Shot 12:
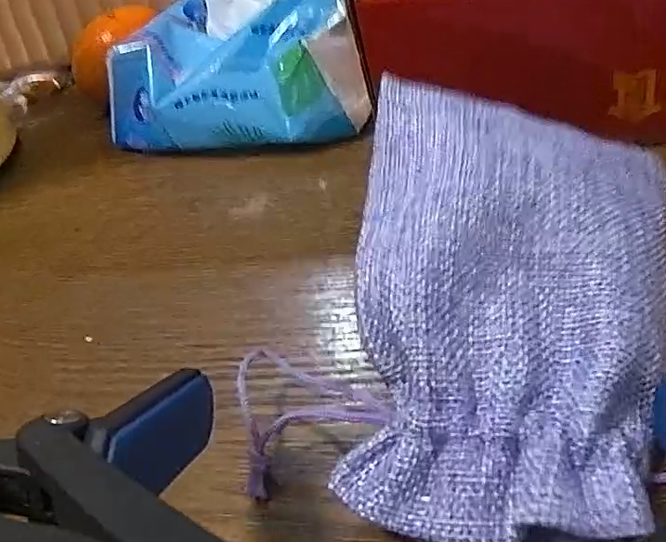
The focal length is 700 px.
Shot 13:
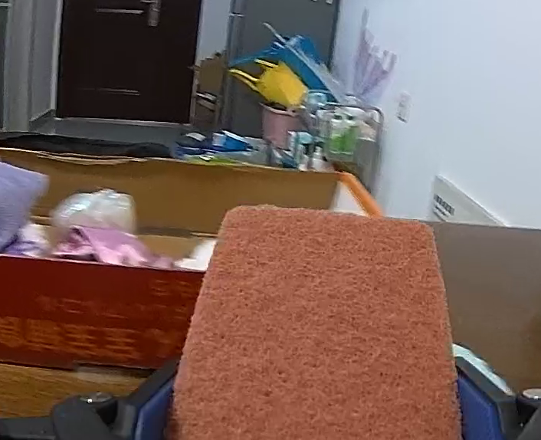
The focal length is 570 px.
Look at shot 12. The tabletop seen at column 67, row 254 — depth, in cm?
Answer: around 27.7 centimetres
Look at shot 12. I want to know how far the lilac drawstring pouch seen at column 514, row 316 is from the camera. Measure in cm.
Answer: around 15.2 centimetres
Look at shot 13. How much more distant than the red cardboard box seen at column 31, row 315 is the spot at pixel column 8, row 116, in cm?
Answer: around 331.1 centimetres
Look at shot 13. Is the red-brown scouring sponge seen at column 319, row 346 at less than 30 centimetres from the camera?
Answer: yes
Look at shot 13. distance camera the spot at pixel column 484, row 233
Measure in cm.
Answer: around 61.6 centimetres
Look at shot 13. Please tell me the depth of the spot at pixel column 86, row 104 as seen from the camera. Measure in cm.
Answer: around 462.4 centimetres
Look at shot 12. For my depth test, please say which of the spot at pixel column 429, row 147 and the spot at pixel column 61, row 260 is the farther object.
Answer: the spot at pixel column 61, row 260
